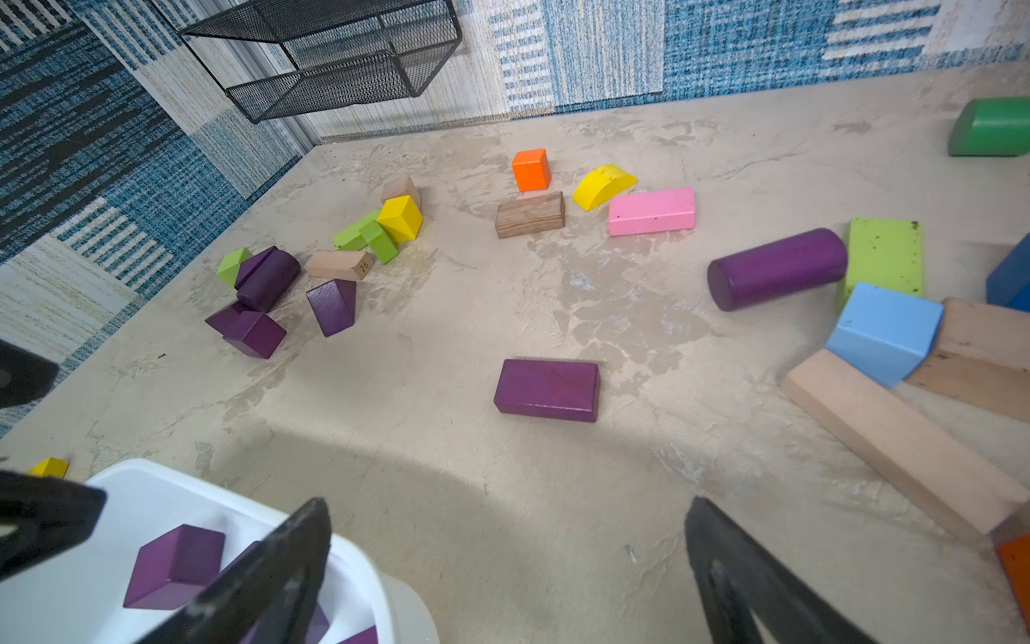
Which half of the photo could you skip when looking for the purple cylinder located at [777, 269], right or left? left
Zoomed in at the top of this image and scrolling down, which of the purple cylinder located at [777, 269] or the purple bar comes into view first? the purple cylinder
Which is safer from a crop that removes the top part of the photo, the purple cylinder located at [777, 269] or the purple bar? the purple bar
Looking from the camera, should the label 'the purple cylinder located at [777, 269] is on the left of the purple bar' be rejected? yes
